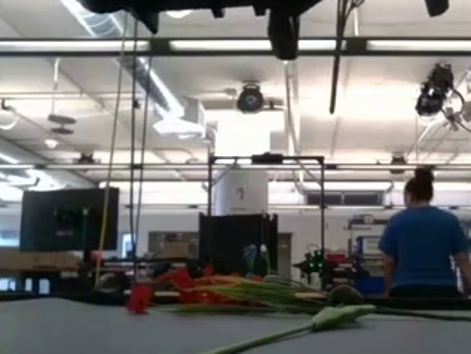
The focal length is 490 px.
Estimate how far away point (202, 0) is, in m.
0.454
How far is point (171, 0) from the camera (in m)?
0.456
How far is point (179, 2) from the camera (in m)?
0.457
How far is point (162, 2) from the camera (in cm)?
45.8
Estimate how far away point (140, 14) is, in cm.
44.7
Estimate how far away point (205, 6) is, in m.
0.464
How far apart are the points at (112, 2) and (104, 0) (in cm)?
0.8
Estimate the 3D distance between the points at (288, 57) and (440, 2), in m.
0.163
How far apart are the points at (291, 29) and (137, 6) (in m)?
0.167
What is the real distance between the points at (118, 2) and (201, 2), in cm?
8.7
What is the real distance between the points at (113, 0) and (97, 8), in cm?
1.9
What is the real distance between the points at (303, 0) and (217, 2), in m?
0.081
